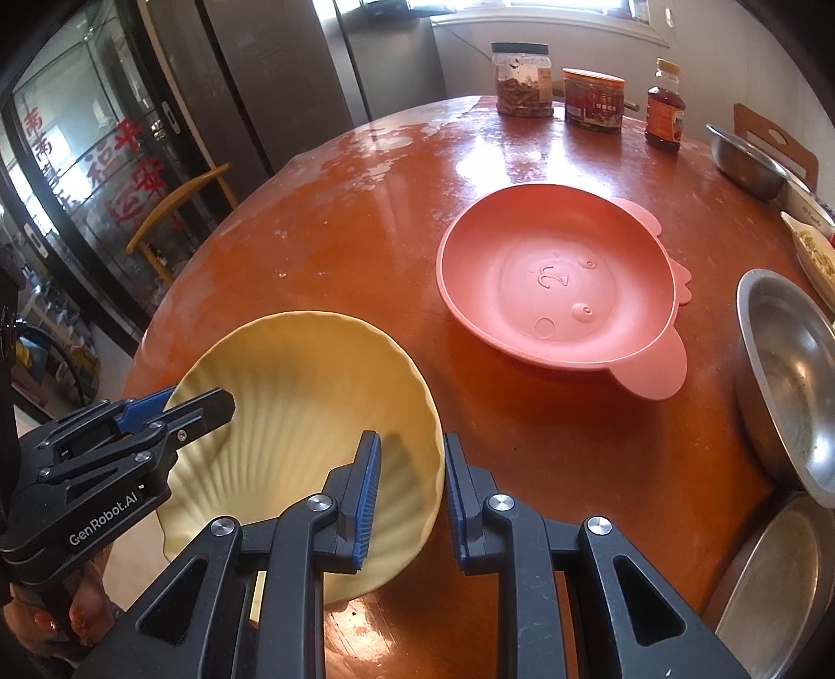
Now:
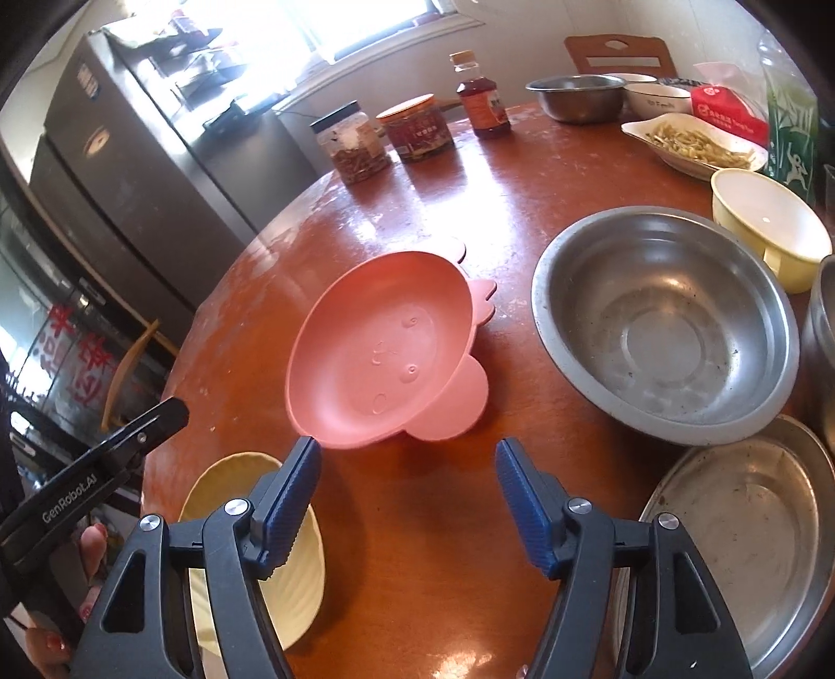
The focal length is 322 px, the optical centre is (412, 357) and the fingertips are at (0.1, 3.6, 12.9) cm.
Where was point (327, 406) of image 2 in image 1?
[485, 298]
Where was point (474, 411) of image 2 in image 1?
[674, 385]
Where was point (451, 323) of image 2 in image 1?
[638, 287]
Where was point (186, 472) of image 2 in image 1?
[222, 315]
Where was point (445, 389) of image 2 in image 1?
[652, 349]
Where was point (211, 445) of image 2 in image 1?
[276, 294]
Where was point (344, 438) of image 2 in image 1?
[508, 342]
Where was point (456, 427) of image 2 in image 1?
[659, 392]
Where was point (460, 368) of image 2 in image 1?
[663, 336]
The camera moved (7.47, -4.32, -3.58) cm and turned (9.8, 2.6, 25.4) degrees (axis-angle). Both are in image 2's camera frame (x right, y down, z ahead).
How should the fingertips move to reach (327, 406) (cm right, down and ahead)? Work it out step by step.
Same point in image 1: (485, 298)
Lens distortion: small
Without the rotation = (485, 298) rotated by (-9.8, -2.6, -25.4) degrees = (449, 331)
Disparity in x = 449 − 327 = 122 px
Pixels from centre = 449 − 412 = 37 px
Depth = (focal length × move right − pixels from centre × move ahead) / disparity = (322 × 7.47 − 37 × (-3.58)) / 122 = (2405.34 − (-132.46)) / 122 = 2537.8 / 122 = 20.8 cm
Right of the camera ≈ -5.6 cm
Down from the camera ≈ 3.3 cm
From the fingertips = (right, down, depth) − fingertips = (-5.6, 3.3, 20.8) − (0.1, 3.6, 12.9) = (-5.7, -0.3, 7.9) cm
If I closed now, would that point be between the fingertips? no
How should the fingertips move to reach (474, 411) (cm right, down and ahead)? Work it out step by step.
Same point in image 1: (674, 385)
Lens distortion: too large to triangulate
Depth ≈ 14.1 cm
Right of the camera = (x − centre x) × depth / focal length = (474 − 412) × 14.1 / 322 = 2.7 cm
Down from the camera = (y − centre y) × depth / focal length = (411 − 357) × 14.1 / 322 = 2.4 cm
From the fingertips = (right, down, depth) − fingertips = (2.7, 2.4, 14.1) − (0.1, 3.6, 12.9) = (2.6, -1.2, 1.2) cm
If I closed now, would that point be between the fingertips? maybe
